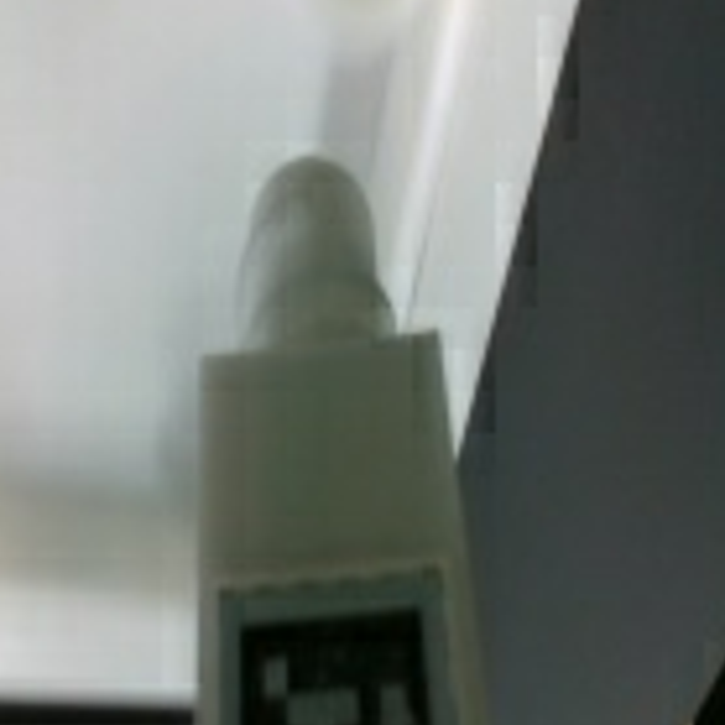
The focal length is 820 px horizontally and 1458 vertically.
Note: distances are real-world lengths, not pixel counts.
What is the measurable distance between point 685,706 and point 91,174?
268 millimetres

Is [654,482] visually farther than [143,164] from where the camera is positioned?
Yes

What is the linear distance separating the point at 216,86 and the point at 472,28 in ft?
0.198

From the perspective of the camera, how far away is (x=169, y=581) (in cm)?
25.2

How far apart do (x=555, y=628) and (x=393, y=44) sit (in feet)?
0.538

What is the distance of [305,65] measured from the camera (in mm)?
199

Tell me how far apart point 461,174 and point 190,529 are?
0.110m

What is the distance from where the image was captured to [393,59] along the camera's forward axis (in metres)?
0.200

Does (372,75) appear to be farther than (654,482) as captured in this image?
No

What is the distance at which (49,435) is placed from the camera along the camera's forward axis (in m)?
0.236

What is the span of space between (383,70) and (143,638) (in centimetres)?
11.8

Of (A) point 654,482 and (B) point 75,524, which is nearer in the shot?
(B) point 75,524

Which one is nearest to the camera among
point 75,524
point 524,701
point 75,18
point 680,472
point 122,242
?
point 75,18

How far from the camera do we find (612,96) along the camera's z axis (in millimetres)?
220

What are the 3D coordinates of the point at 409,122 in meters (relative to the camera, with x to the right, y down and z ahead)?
(0.011, -0.033, 0.205)

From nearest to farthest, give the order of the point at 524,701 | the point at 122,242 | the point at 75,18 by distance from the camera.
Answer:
the point at 75,18, the point at 122,242, the point at 524,701

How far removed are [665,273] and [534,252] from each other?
4.1 cm

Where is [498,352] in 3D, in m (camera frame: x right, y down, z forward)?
(0.040, -0.002, 0.251)

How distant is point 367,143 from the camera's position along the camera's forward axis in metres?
0.210

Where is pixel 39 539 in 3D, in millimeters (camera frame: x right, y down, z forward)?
(-100, 31, 247)

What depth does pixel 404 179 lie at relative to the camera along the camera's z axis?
8.26 inches

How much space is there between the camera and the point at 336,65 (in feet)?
0.656

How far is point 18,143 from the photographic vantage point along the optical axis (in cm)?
19.6
